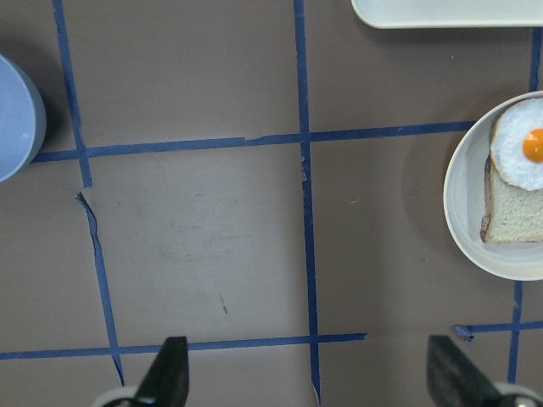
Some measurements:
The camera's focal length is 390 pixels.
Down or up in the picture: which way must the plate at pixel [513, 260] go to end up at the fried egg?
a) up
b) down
a

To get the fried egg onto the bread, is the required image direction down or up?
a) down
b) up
a

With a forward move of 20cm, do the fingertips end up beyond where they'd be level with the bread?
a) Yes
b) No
b

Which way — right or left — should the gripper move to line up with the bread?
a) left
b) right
b

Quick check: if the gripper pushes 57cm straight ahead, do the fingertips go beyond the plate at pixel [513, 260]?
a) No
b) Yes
b

